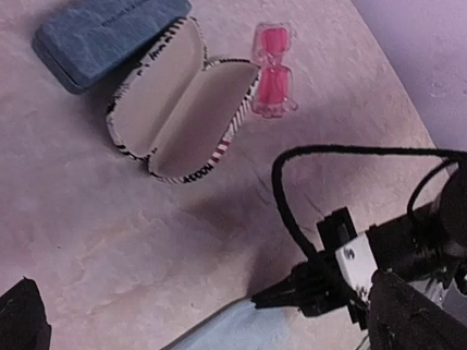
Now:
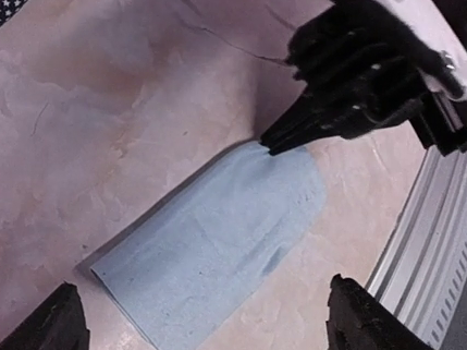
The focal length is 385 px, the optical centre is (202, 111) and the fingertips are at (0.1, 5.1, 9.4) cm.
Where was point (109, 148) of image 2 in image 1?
[213, 257]
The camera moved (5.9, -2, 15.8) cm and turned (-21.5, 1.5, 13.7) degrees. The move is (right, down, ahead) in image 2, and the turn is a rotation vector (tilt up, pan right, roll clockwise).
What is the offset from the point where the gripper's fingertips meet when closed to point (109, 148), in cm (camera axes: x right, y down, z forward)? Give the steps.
Same point in image 1: (213, 257)
Lens distortion: small
With the camera's turn undone = (213, 257) rotated by (21.5, -1.5, -13.7) degrees = (218, 102)
Parallax in x = 218 − 109 = 109 px
Pixels from centre = 218 − 202 = 16 px
Depth = (focal length × move right − pixels from centre × move ahead) / parallax = (385 × 5.9 − 16 × 15.8) / 109 = (2271.5 − 252.8) / 109 = 2018.7 / 109 = 18.5 cm
Right of the camera = (x − centre x) × depth / focal length = (109 − 202) × 18.5 / 385 = -4.5 cm
Down from the camera = (y − centre y) × depth / focal length = (148 − 111) × 18.5 / 385 = 1.8 cm
Offset = (right, down, depth) − fingertips = (-4.5, 1.8, 18.5) − (0.1, 5.1, 9.4) = (-4.6, -3.3, 9.1) cm
Is that point where the fingertips would close? no
